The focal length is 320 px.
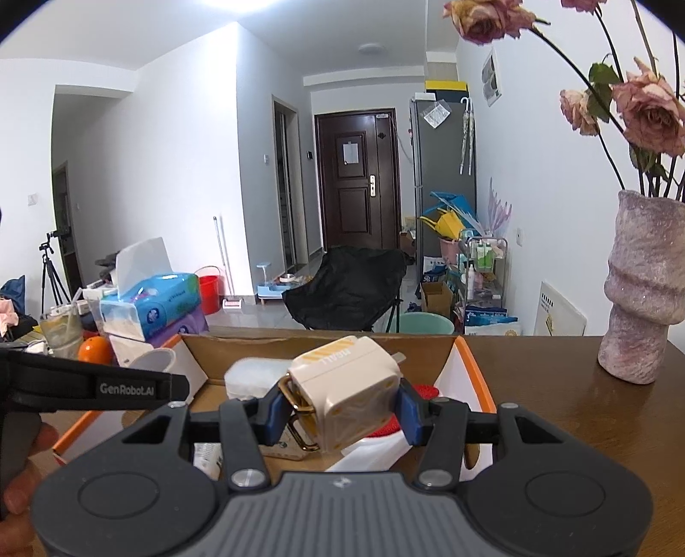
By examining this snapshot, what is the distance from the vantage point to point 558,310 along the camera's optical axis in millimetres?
1017

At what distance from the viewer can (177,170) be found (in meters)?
2.509

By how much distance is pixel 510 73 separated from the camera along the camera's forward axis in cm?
120.6

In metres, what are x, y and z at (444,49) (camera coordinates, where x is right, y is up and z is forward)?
(1.076, 2.785, 2.434)

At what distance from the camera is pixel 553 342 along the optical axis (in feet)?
1.368

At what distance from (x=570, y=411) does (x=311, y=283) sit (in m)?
1.483

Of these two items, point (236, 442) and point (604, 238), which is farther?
point (604, 238)

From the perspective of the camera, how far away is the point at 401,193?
14.126ft

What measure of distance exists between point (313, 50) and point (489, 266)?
321.4 cm

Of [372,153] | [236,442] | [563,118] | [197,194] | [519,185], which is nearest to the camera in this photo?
[236,442]

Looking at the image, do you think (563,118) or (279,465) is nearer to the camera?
(279,465)

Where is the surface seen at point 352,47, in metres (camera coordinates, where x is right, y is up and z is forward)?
(0.092, 3.014, 2.744)

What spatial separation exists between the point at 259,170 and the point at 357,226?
209.2cm

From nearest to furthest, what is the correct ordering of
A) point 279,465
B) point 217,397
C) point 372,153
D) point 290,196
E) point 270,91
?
1. point 279,465
2. point 217,397
3. point 270,91
4. point 290,196
5. point 372,153

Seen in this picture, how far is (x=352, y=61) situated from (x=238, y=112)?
2.016 m

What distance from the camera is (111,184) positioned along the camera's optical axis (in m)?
2.688

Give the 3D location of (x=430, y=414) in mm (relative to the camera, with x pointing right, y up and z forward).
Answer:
(28, -33, 96)

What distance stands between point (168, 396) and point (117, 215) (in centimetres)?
381.7

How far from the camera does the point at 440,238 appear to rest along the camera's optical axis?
8.508ft

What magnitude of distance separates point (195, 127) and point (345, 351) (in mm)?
3070

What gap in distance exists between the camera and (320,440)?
0.116m

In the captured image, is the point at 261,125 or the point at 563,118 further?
the point at 261,125

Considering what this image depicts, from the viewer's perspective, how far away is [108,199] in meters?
2.772
